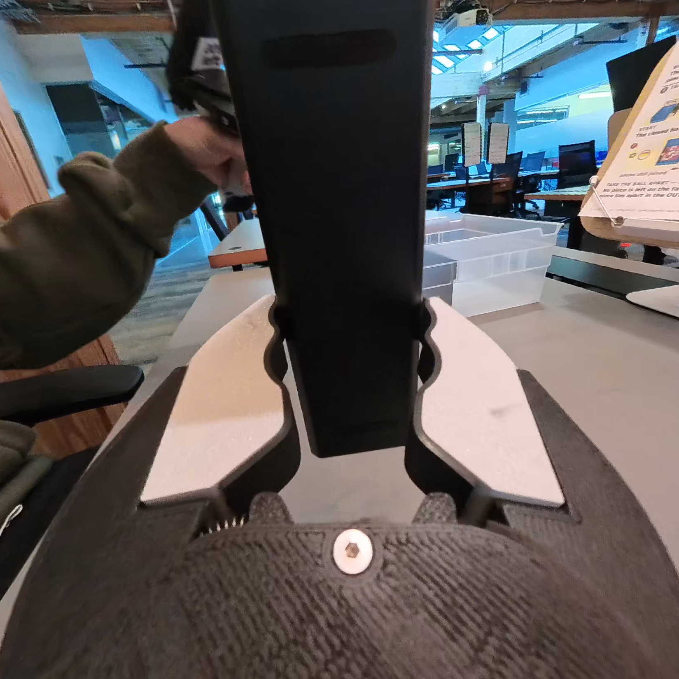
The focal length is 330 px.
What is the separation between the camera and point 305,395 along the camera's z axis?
0.428 feet

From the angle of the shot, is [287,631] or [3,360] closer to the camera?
[287,631]

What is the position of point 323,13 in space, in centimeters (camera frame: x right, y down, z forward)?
(-0.3, -7.0, 6.7)

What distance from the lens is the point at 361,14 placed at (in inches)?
2.64

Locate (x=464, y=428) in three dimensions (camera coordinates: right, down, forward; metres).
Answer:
(0.028, 0.019, 0.074)

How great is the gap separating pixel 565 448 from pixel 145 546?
0.264 feet

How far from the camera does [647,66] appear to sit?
4.216 ft

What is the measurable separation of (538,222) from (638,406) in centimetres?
26.8

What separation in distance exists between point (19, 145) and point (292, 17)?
3.265 ft

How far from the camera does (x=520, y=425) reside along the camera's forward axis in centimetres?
7.4

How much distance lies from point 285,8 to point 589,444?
0.113m

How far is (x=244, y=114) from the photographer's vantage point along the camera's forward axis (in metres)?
0.078

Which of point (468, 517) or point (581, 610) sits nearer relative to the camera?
point (581, 610)

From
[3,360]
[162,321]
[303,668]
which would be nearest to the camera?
[303,668]

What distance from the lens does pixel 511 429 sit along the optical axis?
73 mm

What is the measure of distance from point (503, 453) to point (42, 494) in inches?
13.27

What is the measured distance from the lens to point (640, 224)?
12.27 inches

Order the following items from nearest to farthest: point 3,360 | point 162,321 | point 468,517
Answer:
point 468,517 → point 3,360 → point 162,321

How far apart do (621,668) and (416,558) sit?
0.084 feet

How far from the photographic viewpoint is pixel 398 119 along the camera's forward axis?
8.0 centimetres

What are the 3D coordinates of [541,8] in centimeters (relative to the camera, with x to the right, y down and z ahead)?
(303.0, -496.5, 452.4)

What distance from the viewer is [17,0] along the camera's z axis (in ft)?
11.626
